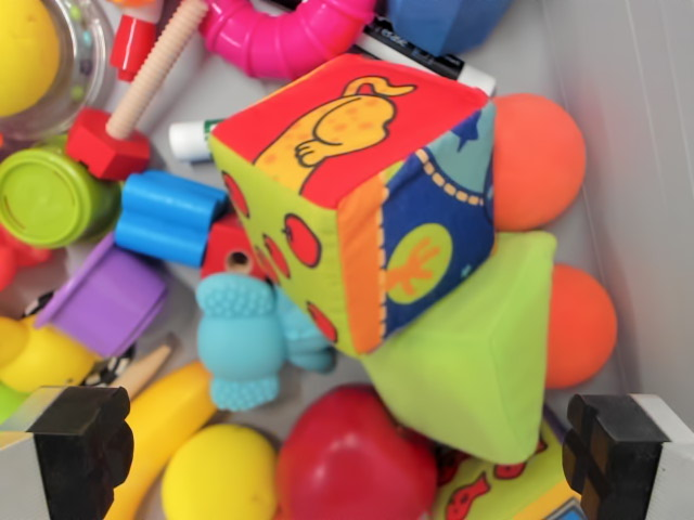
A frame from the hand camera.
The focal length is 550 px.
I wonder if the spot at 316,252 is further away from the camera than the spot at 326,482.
Nope.
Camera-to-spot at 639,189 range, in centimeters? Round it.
Approx. 22 centimeters.
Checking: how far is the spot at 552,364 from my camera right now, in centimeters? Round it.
Approx. 25 centimeters.
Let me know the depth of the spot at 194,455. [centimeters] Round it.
Approx. 28 centimeters.
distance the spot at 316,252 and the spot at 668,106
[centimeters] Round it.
Approx. 13 centimeters.
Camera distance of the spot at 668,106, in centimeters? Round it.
Approx. 19 centimeters.
